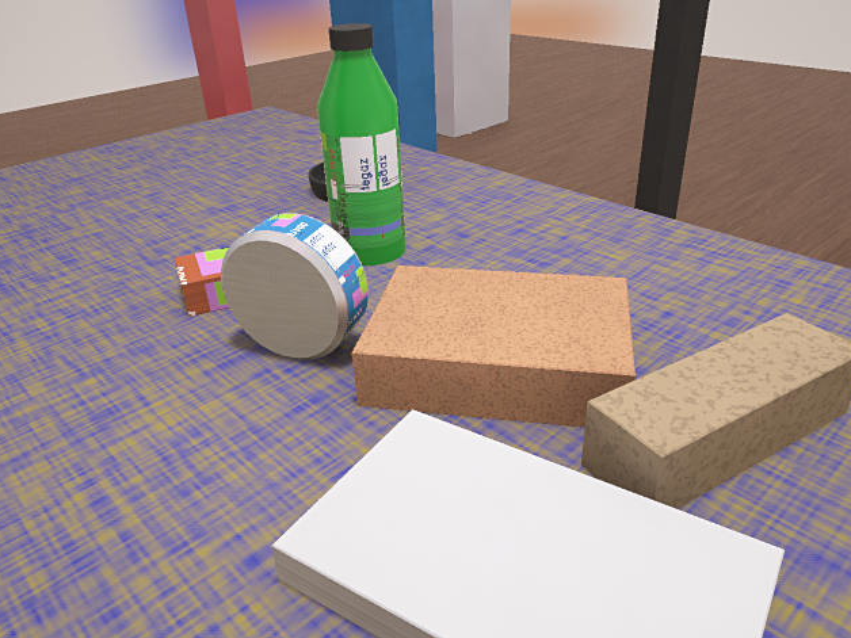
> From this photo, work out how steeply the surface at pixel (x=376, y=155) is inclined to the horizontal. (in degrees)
90
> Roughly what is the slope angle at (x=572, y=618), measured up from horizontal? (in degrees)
0
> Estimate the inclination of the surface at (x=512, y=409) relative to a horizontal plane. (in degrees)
90
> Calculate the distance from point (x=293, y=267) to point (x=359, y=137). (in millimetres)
141
